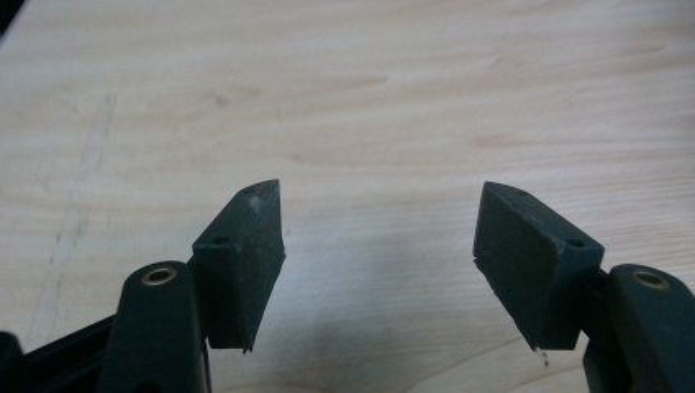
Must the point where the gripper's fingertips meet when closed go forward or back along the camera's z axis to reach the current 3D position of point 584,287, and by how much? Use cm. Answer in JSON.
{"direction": "back", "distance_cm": 4.2}

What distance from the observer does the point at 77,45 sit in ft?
0.746

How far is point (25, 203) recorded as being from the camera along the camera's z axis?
0.542ft

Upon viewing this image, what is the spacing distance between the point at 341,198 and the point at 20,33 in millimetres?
251

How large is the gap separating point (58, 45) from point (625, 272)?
0.309 m

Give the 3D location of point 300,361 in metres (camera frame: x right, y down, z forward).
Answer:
(-0.017, 0.058, 0.126)

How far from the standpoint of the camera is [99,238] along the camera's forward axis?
15.4 centimetres

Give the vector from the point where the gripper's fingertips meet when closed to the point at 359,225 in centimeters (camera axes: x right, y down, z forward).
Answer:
(-0.4, 0.5, 4.0)

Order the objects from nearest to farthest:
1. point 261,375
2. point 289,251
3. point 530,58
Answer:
point 261,375 → point 289,251 → point 530,58

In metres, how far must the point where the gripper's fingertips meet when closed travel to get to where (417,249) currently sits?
0.040

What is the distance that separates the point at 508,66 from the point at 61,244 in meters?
0.246

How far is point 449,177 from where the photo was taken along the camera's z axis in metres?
0.165

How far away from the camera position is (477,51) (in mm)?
215

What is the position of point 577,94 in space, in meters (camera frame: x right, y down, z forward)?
(0.127, -0.057, 0.194)

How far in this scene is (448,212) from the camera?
15.5 cm

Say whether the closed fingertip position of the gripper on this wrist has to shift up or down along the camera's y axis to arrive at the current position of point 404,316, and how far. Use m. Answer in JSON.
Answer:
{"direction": "down", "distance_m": 0.037}

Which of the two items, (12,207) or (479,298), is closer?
(479,298)

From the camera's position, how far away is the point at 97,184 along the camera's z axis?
170 mm

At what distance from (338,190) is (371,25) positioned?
13.1cm

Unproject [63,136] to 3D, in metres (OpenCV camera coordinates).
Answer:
(-0.150, -0.032, 0.186)

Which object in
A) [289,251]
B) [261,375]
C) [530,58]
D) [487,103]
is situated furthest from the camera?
[530,58]

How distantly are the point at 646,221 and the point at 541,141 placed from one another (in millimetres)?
56

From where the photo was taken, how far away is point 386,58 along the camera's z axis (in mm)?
213

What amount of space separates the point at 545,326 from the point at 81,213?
0.611 feet

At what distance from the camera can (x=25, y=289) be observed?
14.4 cm

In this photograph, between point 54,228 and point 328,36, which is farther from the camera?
point 328,36
